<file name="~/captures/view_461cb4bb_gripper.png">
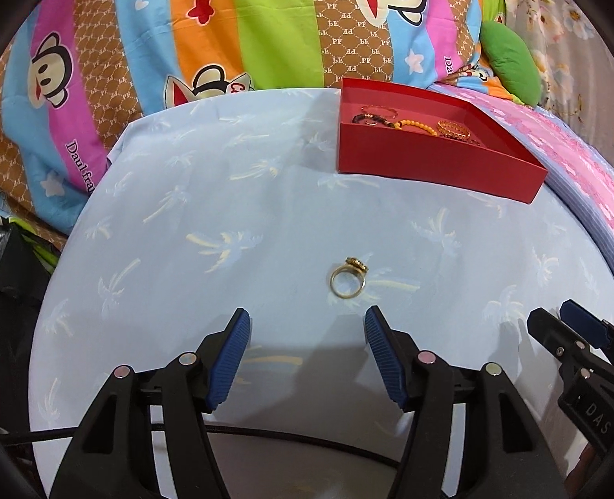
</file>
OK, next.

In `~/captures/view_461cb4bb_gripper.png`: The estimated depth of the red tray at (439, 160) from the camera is 18.2 centimeters.
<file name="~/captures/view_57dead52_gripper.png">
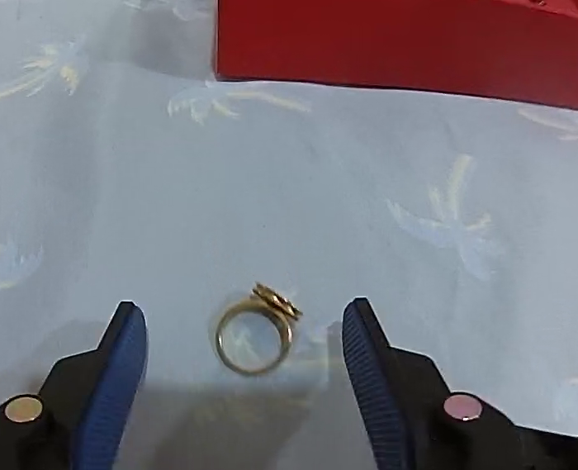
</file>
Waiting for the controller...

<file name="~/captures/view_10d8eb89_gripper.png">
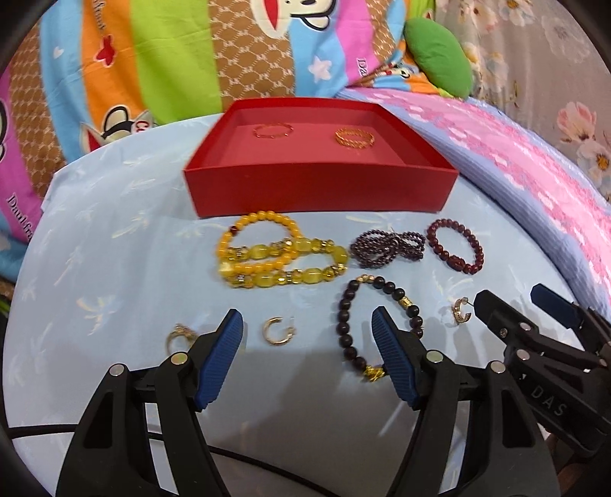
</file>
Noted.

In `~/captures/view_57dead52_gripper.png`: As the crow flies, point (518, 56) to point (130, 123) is 15.6 centimeters.
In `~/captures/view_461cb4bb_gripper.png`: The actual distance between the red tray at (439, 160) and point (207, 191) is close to 21.3 centimeters.
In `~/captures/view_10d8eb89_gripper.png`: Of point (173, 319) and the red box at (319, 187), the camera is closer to point (173, 319).
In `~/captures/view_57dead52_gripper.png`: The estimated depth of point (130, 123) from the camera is 17.3 centimeters.
